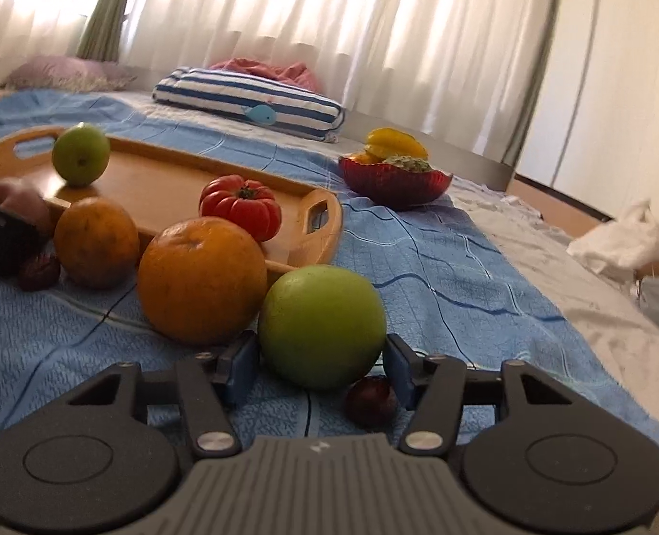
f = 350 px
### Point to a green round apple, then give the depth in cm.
(320,325), 12.4 cm

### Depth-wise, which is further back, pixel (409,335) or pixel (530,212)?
pixel (530,212)

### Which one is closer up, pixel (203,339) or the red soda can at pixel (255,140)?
The camera can't see the red soda can from here.

